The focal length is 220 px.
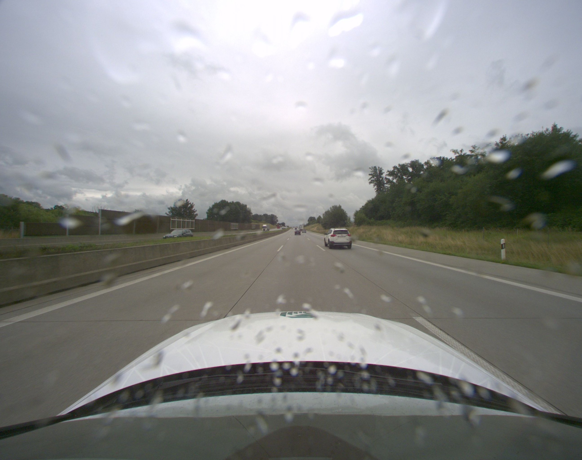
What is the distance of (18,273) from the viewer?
502 centimetres

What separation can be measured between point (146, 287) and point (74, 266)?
238 cm

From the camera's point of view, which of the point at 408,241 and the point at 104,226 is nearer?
the point at 408,241

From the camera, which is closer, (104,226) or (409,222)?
(104,226)

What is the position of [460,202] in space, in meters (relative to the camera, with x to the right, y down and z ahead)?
(26.94, -4.19, 35.47)

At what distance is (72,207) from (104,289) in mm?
63029

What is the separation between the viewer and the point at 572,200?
28.8 metres

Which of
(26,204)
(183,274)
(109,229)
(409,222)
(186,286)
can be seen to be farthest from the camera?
(409,222)

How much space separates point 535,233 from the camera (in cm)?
2060

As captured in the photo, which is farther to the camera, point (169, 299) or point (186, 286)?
point (186, 286)

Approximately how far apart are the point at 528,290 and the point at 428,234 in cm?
2529

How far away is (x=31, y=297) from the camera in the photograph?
5.18 meters

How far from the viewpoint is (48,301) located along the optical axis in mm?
4764

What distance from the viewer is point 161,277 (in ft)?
23.6

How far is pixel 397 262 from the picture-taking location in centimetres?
1014

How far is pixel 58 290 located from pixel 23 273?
0.90 m

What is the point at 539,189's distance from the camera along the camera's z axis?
24388mm

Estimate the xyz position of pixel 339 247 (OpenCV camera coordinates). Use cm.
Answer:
(374, 158, 1826)

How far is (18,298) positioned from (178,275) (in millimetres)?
3428

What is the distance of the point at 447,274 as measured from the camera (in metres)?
7.37

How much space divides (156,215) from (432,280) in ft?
150

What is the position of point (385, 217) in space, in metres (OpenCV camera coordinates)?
(32.59, -4.06, 78.35)

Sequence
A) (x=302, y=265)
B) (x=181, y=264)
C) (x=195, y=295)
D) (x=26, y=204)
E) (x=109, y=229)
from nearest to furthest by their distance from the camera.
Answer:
(x=195, y=295), (x=302, y=265), (x=181, y=264), (x=109, y=229), (x=26, y=204)
